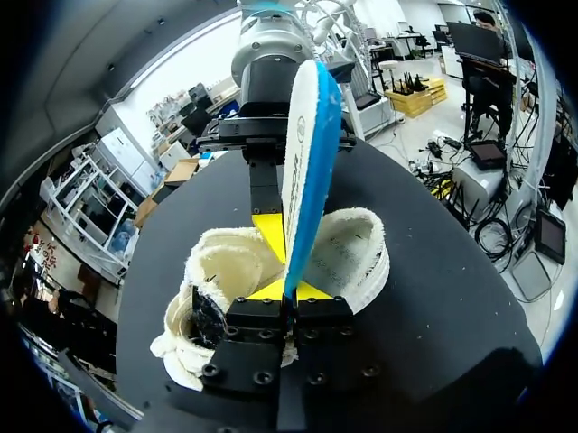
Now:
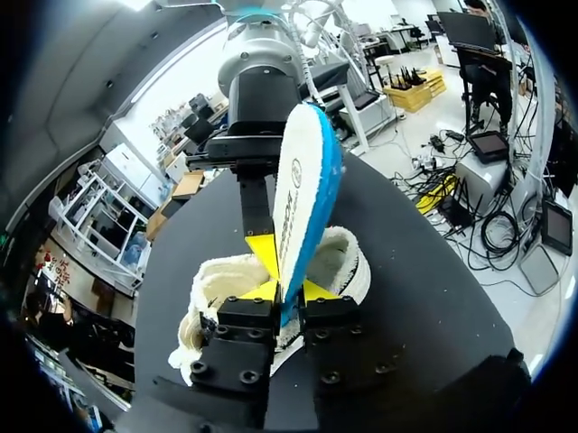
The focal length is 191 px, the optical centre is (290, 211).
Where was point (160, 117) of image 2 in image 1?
[158, 104]
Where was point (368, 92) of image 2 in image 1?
[370, 94]
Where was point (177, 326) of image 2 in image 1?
[164, 308]
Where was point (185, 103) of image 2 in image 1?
[184, 92]
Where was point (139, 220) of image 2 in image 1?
[129, 207]
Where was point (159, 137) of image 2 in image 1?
[155, 124]
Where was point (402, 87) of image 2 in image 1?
[403, 92]
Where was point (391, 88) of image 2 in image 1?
[393, 92]
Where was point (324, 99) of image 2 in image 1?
hidden
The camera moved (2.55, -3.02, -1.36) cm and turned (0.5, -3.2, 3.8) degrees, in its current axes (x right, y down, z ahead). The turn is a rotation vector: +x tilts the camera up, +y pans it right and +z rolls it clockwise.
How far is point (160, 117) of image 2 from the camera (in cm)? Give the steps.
Match in image 1: (158, 104)
Lens distortion: too large to triangulate
Depth by eye ≈ 348.1 cm
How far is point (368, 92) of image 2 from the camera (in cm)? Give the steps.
Match in image 1: (370, 94)
Lens distortion: too large to triangulate
Depth by eye ≈ 139.5 cm
